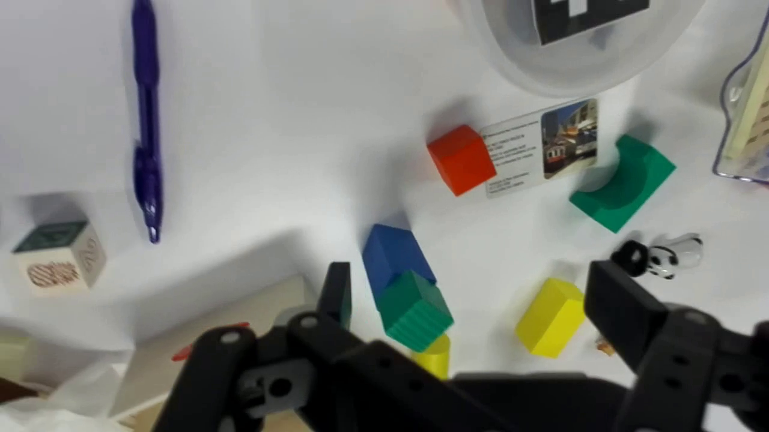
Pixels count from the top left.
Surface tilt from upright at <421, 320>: 78°
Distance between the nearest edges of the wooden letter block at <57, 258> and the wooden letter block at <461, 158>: 0.21 meters
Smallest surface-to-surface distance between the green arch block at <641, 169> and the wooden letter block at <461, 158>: 0.09 meters
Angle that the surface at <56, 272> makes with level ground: 6°
